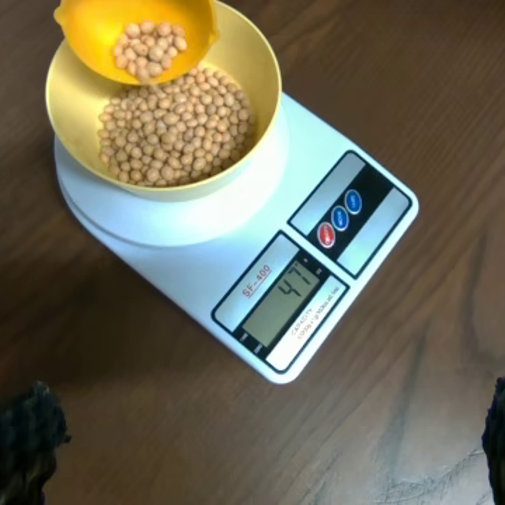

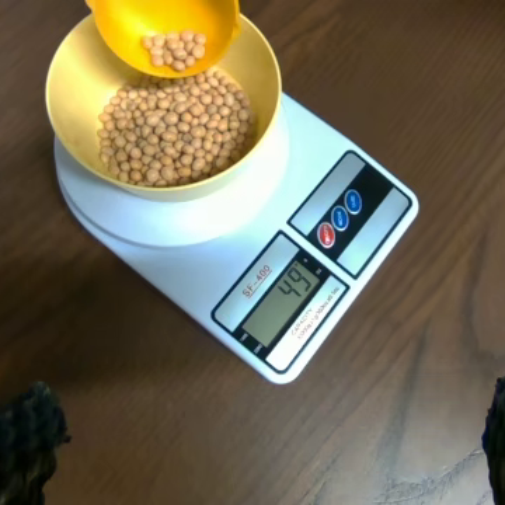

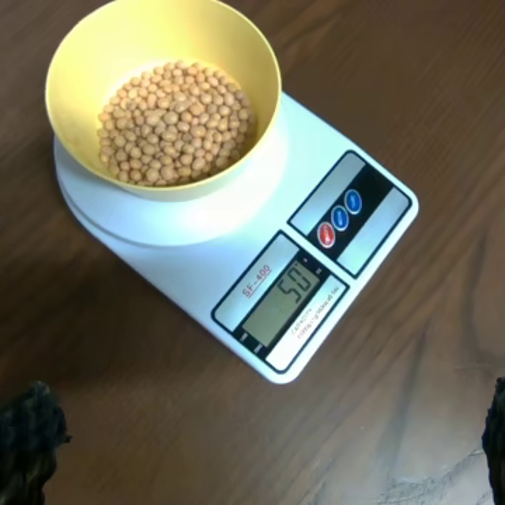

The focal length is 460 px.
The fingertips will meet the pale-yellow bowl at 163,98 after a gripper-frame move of 67 millimeters to the left, 36 millimeters up and 210 millimeters forward.
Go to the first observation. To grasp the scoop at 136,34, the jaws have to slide left.
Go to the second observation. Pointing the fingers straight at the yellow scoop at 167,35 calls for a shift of 63 millimeters to the left and 70 millimeters up.
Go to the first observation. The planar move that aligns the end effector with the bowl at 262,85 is 8 millimeters to the left and 45 millimeters up.
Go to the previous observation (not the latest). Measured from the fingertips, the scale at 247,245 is 184 millimeters away.
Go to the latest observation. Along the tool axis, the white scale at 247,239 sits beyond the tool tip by 180 millimeters.
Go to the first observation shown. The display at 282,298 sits 176 millimeters from the gripper's fingertips.
